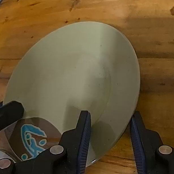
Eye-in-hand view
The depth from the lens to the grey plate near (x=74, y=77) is 163 millimeters.
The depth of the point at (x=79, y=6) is 234 millimeters.
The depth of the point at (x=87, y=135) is 102 millimeters.
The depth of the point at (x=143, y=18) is 179 millimeters.
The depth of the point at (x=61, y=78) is 169 millimeters.
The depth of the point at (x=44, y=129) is 152 millimeters.
